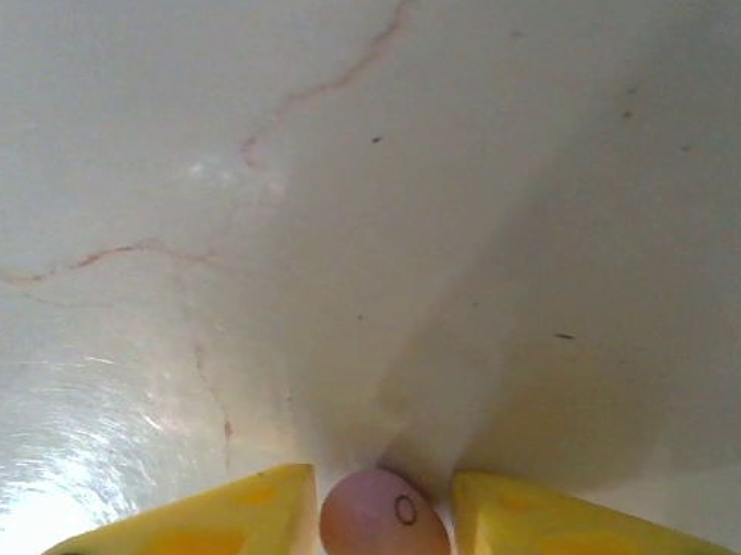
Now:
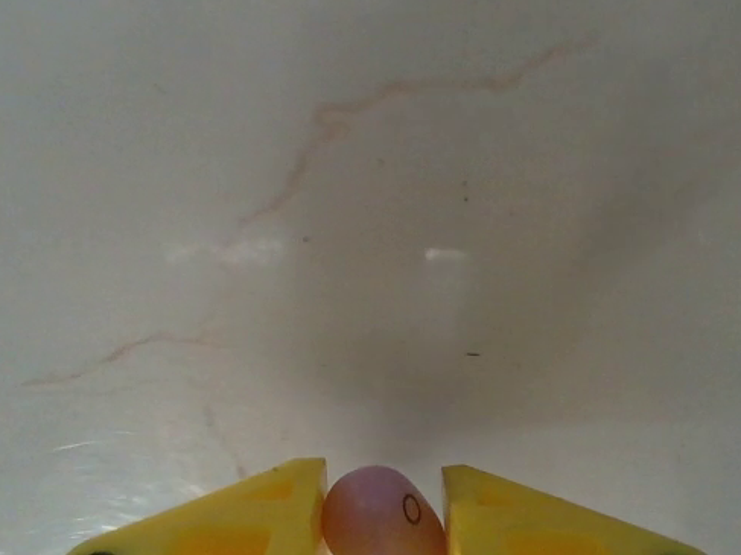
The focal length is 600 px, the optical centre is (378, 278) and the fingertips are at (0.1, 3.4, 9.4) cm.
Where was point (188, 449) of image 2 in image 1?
[168, 389]
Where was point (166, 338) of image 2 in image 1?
[160, 249]
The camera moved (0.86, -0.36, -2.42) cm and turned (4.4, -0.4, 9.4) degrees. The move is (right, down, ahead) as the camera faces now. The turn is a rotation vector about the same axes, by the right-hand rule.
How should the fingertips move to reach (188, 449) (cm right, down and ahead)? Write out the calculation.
In image 1: (168, 389)
Lens distortion: small
Without the rotation = (168, 389) rotated by (-4.4, 0.4, -9.4) degrees = (194, 470)
Parallax in y = 470 - 449 = 21 px
Pixels from centre = 470 - 278 = 192 px
Depth = (focal length × move down - pixels from centre × move ahead) / parallax = (600 × (-0.36) - 192 × (-2.42)) / 21 = (-216 - (-464.64)) / 21 = 248.64 / 21 = 11.8 cm
Right of the camera = (x - centre x) × depth / focal length = (188 - 378) × 11.8 / 600 = -3.7 cm
Down from the camera = (y - centre y) × depth / focal length = (449 - 278) × 11.8 / 600 = 3.4 cm
From the fingertips = (right, down, depth) - fingertips = (-3.7, 3.4, 11.8) - (0.1, 3.4, 9.4) = (-3.8, 0.0, 2.4) cm
Between the fingers? no
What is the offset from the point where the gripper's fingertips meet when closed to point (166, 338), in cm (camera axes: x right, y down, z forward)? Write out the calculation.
In image 1: (160, 249)
Lens distortion: small
Without the rotation = (160, 249) rotated by (-4.4, 0.4, -9.4) degrees = (166, 331)
Parallax in y = 331 - 338 = -7 px, too small to triangulate
Depth by eye ≈ 9.9 cm
Right of the camera = (x - centre x) × depth / focal length = (166 - 378) × 9.9 / 600 = -3.5 cm
Down from the camera = (y - centre y) × depth / focal length = (338 - 278) × 9.9 / 600 = 1.0 cm
From the fingertips = (right, down, depth) - fingertips = (-3.5, 1.0, 9.9) - (0.1, 3.4, 9.4) = (-3.6, -2.4, 0.5) cm
Between the fingers? no
